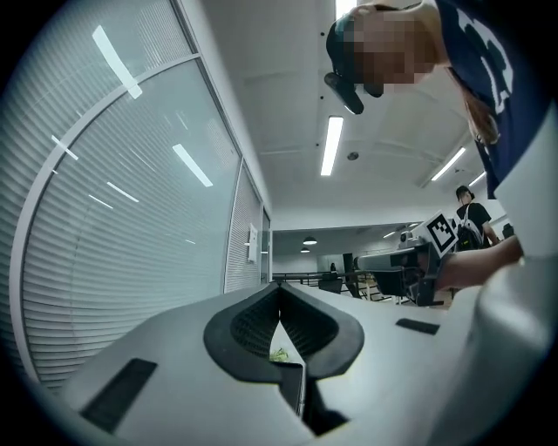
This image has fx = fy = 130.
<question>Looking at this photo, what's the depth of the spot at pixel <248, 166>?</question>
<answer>157cm</answer>
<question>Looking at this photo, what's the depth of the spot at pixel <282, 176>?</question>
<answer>351cm</answer>
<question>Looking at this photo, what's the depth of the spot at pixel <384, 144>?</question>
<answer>243cm</answer>
